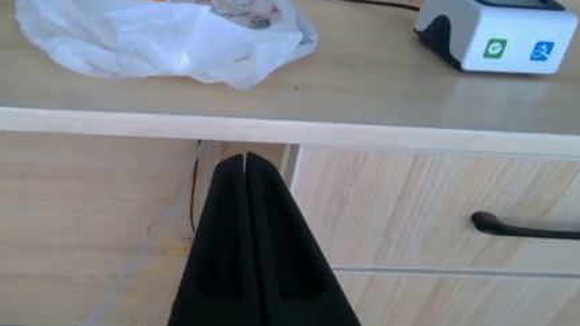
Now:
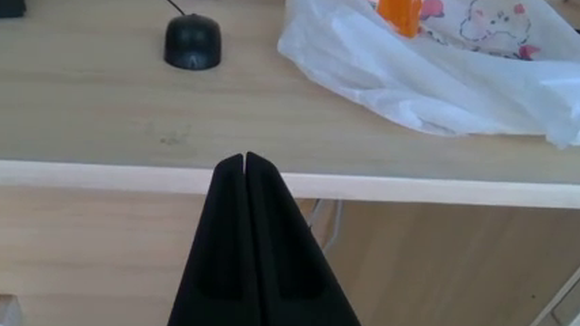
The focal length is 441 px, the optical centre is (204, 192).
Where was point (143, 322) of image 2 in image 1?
[50, 299]
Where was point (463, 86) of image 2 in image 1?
[101, 27]
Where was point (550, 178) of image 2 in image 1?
[167, 109]
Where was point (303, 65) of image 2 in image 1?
[23, 22]
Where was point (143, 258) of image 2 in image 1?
[40, 237]
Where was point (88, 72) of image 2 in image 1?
out of view
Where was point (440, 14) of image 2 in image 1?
out of view
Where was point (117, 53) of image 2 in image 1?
out of view
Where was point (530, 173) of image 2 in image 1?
[153, 105]
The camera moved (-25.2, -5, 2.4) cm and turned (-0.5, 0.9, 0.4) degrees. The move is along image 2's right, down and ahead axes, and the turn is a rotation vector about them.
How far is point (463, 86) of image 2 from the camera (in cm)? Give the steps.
Match in image 1: (101, 27)
Lens distortion: too large to triangulate
Depth by eye ~ 28.7 cm
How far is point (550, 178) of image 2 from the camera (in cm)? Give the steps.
Match in image 1: (167, 109)
Lens distortion: too large to triangulate
Depth by eye ~ 27.5 cm
